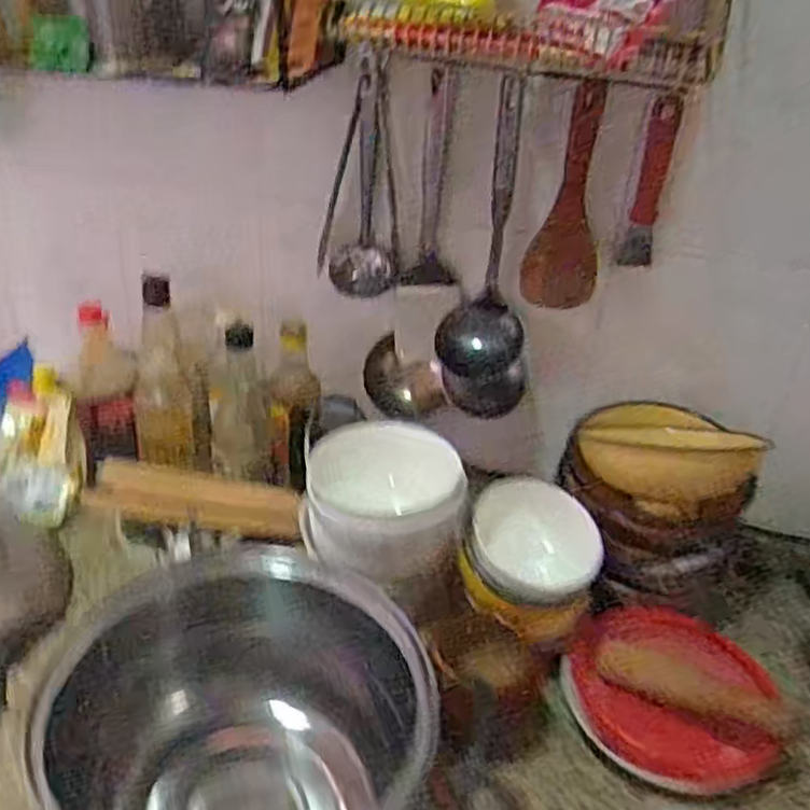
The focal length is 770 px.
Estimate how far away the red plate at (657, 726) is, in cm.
66.8
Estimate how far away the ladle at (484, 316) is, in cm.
84.6
